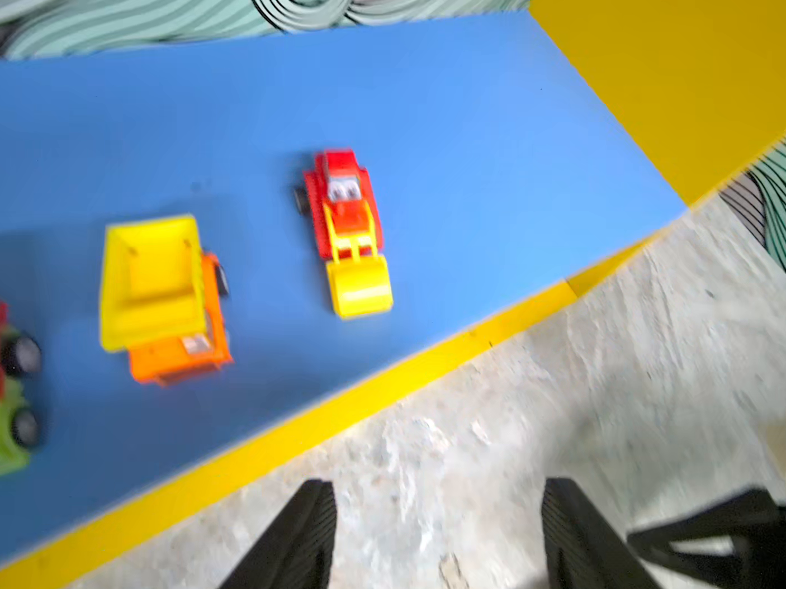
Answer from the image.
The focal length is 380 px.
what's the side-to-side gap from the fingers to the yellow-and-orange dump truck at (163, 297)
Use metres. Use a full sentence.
Measured left/right from the fingertips, the yellow-and-orange dump truck at (163, 297) sits 0.089 metres to the left.
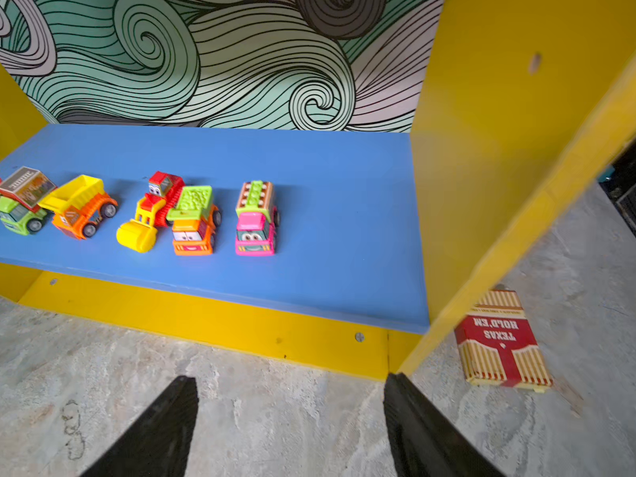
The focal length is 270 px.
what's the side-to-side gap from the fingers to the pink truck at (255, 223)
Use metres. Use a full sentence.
Measured left/right from the fingertips, the pink truck at (255, 223) sits 0.022 metres to the left.
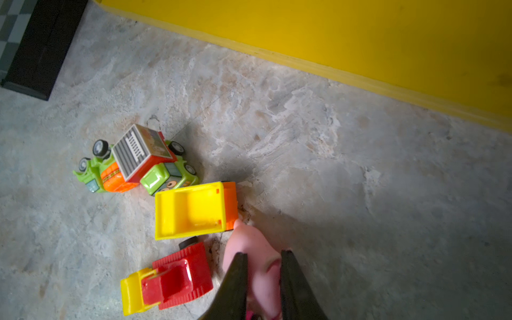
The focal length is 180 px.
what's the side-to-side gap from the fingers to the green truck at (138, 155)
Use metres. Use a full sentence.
Measured left/right from the fingertips, the green truck at (138, 155) sits 0.079 metres to the left.
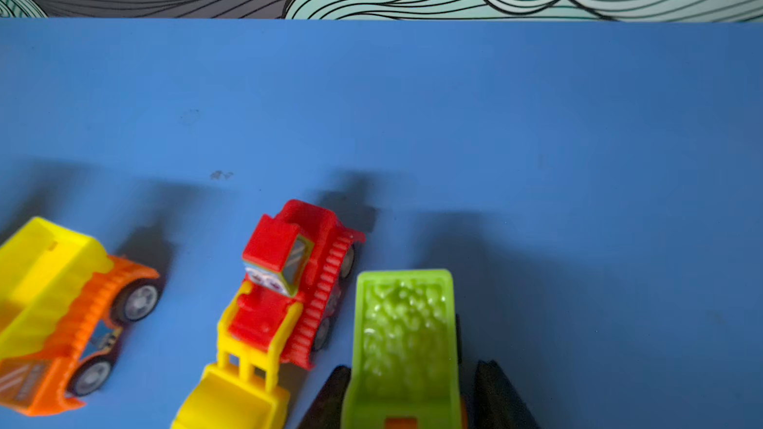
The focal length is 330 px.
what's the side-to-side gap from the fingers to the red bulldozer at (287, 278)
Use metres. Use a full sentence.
Measured left/right from the fingertips, the red bulldozer at (287, 278) sits 0.035 metres to the left.
